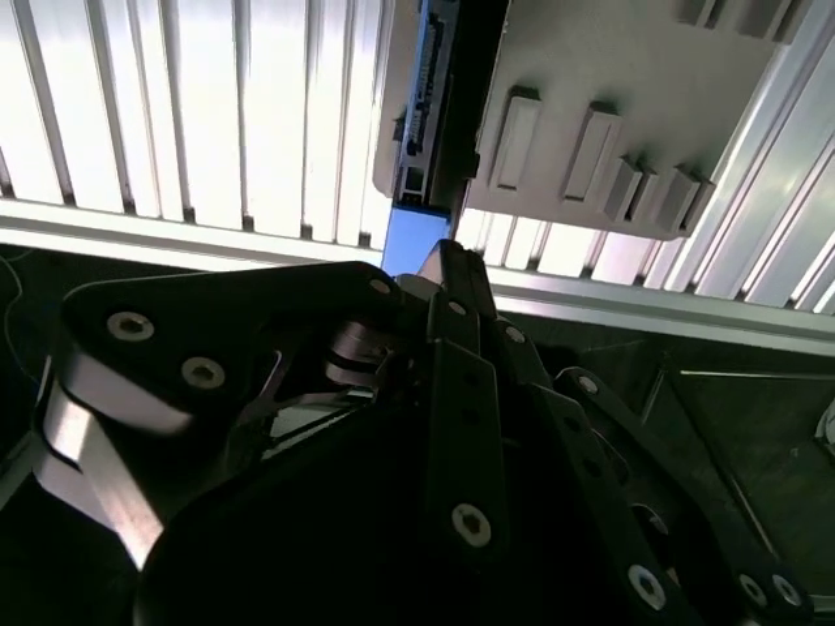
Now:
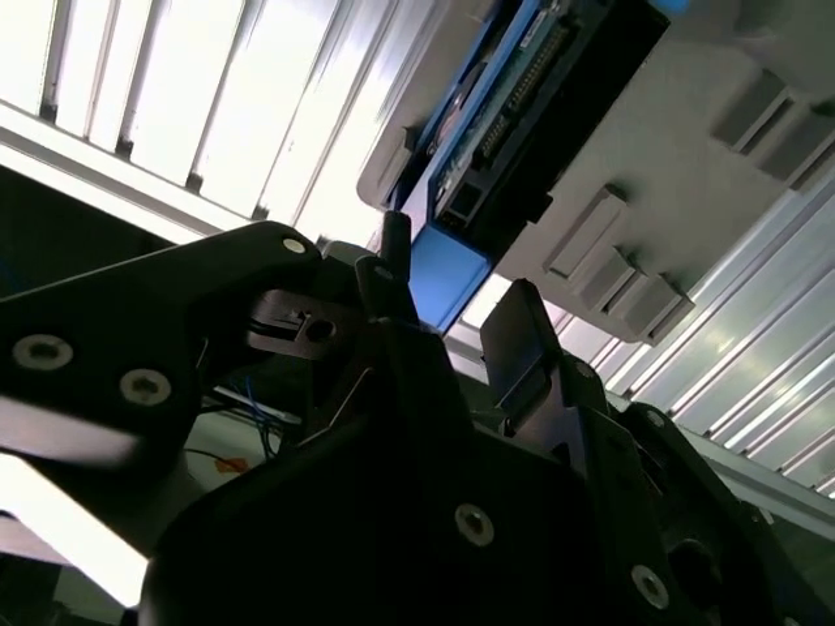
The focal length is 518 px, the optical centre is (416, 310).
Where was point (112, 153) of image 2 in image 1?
[182, 221]
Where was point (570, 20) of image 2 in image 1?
[435, 19]
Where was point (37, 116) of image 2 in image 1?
[123, 213]
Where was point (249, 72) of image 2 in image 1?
[258, 121]
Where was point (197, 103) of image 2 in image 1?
[229, 160]
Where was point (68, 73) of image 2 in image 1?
[132, 172]
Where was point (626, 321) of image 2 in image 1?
[657, 221]
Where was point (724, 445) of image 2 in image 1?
[813, 309]
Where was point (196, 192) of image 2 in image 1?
[252, 230]
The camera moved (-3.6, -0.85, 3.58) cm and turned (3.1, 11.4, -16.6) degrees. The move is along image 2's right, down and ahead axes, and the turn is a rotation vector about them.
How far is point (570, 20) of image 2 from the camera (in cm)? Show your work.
Same point in image 1: (435, 19)
Lens distortion: small
Corrected for the turn = (435, 19) rotated by (-3.1, -11.4, 16.6) degrees = (410, 58)
Disparity in x = 410 − 570 = -160 px
Pixels from centre = 410 − 416 = -6 px
Depth = (focal length × move right − pixels from centre × move ahead) ÷ disparity = (518 × (-3.6) − (-6) × 3.58) ÷ (-160) = (-1864.8 − (-21.48)) ÷ (-160) = -1843.32 ÷ (-160) = 11.5 cm
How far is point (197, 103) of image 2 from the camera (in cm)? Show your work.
Same point in image 1: (229, 160)
Lens distortion: small
Corrected for the turn = (229, 160) rotated by (-3.1, -11.4, 16.6) degrees = (161, 112)
Disparity in x = 161 − 197 = -36 px
Pixels from centre = 161 − 416 = -255 px
Depth = (focal length × move right − pixels from centre × move ahead) ÷ disparity = (518 × (-3.6) − (-255) × 3.58) ÷ (-36) = (-1864.8 − (-912.9)) ÷ (-36) = -951.9 ÷ (-36) = 26.4 cm
